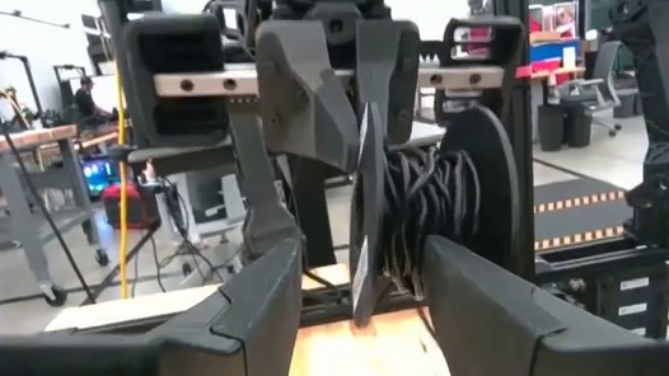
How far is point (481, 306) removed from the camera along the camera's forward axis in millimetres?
78

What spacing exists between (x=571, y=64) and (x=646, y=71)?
4.114 meters

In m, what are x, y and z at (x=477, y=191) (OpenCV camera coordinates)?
(0.039, 0.001, 0.114)

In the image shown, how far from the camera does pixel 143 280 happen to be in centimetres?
256.3

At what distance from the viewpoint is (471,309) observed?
0.269ft

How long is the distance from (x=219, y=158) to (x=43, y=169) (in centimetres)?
263.2

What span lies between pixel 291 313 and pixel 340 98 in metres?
0.095

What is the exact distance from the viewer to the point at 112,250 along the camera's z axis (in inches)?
119.65

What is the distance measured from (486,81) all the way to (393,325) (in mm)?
460

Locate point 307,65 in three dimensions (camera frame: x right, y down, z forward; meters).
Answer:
(-0.011, -0.050, 0.167)

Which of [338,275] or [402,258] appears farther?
[338,275]

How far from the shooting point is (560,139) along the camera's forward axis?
13.384 ft

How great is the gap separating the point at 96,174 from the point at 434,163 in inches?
147.86

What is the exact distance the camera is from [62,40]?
4431mm

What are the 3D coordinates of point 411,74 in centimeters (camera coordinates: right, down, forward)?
(3.4, -5.1, 18.4)

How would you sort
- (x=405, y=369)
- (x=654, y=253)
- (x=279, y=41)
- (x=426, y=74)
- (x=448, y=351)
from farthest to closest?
(x=654, y=253) > (x=405, y=369) > (x=426, y=74) > (x=279, y=41) > (x=448, y=351)

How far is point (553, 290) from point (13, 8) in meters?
5.391

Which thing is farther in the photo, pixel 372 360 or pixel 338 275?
pixel 338 275

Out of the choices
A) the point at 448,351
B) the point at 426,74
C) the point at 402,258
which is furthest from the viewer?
the point at 426,74

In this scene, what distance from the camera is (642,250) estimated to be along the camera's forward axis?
0.652 m

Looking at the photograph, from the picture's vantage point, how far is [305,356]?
1.805 ft

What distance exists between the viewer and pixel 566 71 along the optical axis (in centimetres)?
414.5

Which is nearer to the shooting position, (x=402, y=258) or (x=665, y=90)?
(x=402, y=258)
